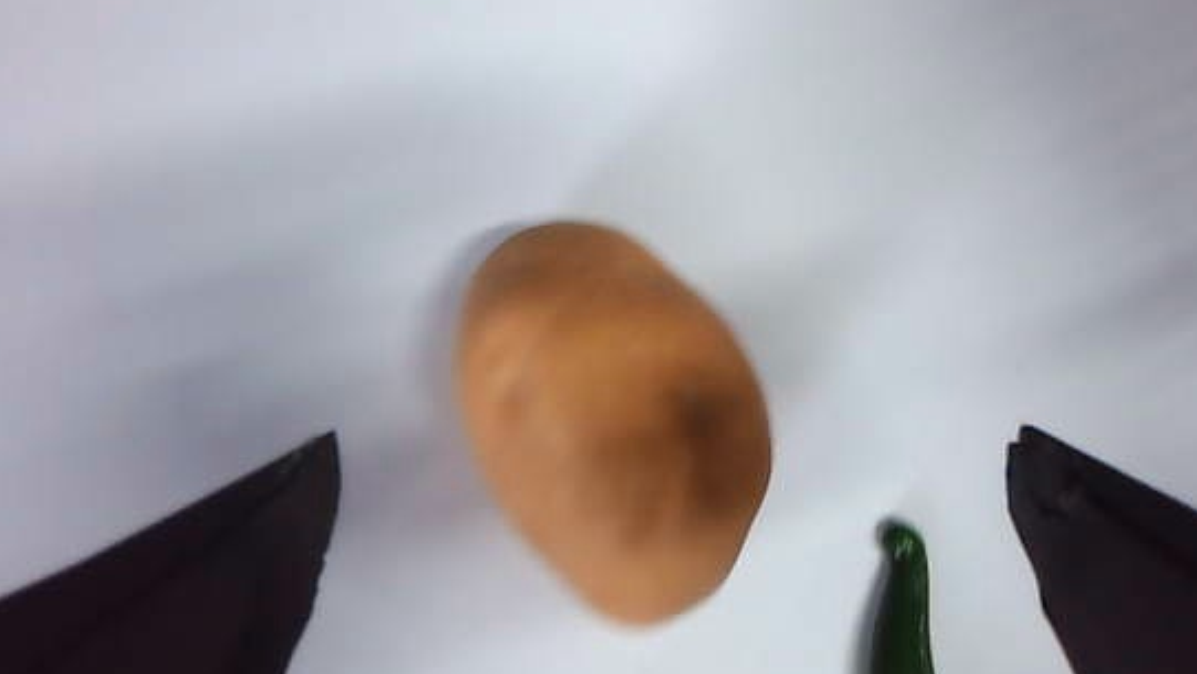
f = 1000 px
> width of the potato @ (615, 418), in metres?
Best guess: 0.090 m.
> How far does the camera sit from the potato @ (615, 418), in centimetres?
The depth is 20.3 cm.
